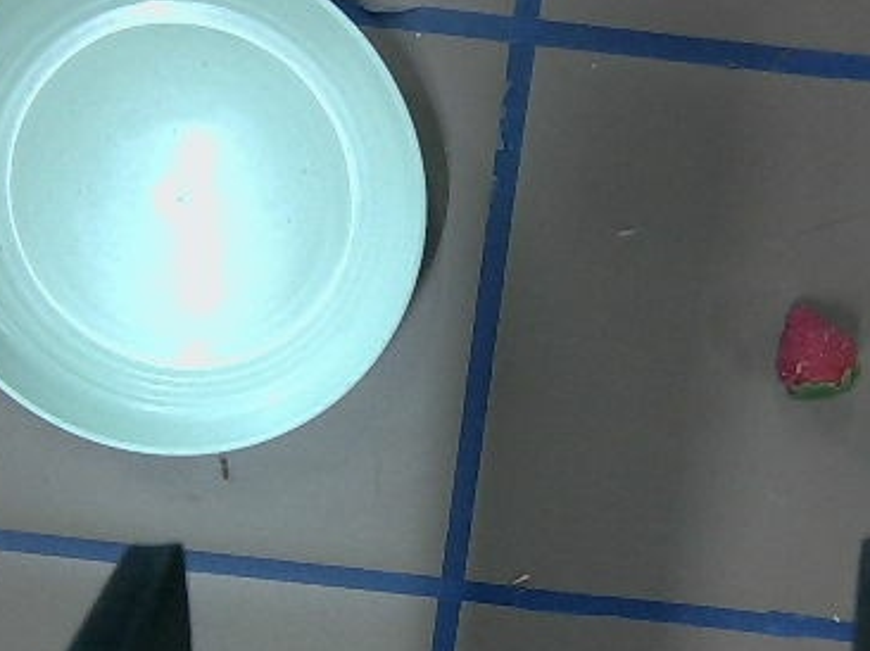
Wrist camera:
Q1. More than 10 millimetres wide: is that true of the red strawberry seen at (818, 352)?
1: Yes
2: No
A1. 1

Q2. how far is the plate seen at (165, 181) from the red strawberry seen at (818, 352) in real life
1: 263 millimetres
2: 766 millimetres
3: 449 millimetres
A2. 1

